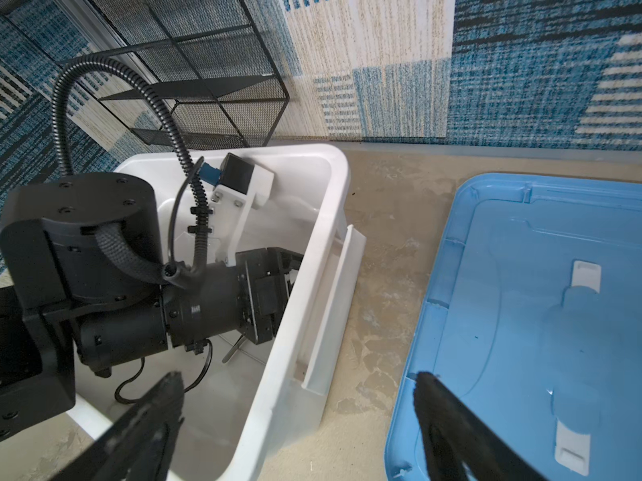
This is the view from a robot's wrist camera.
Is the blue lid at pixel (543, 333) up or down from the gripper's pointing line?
To aim directly at the blue lid at pixel (543, 333), the end effector must shift, in its own frame, down.
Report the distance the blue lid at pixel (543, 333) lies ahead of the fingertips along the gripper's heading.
To be level with the blue lid at pixel (543, 333), the gripper must still advance 11.7 centimetres.
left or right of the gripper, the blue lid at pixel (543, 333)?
For alignment with the blue lid at pixel (543, 333), the direction of travel is right.
